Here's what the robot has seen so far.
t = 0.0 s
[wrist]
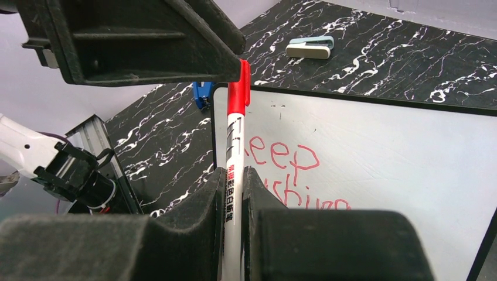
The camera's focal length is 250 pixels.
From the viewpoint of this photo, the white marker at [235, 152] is 141 millimeters away.
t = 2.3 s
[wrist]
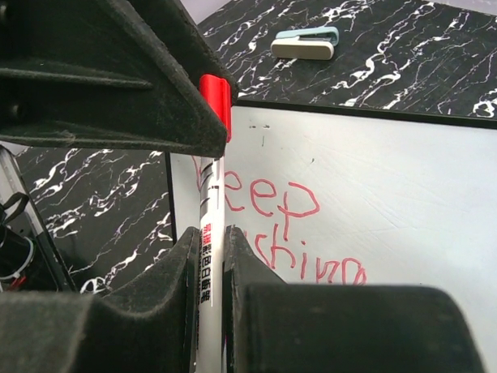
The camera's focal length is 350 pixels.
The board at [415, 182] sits 226 millimeters from the camera.
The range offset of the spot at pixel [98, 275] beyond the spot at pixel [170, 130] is 317 millimeters.
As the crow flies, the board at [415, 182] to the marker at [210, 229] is 152 millimeters.
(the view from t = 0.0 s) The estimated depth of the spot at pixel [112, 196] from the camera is 492 millimeters.
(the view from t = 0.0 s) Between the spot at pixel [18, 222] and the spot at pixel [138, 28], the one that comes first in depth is the spot at pixel [18, 222].
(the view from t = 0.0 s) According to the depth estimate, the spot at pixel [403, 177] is 228 millimeters from the camera.
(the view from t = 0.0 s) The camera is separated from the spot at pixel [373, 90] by 483 millimeters.
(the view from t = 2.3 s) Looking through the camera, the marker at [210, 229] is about 134 millimeters away.
